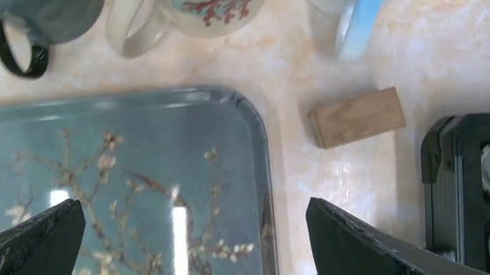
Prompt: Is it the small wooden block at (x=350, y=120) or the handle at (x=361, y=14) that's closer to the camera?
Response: Of the small wooden block at (x=350, y=120) and the handle at (x=361, y=14), nearest the camera position is the handle.

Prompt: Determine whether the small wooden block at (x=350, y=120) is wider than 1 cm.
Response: Yep.

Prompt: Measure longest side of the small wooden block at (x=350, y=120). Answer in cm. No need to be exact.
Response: The estimate for the length of the small wooden block at (x=350, y=120) is 6 cm.

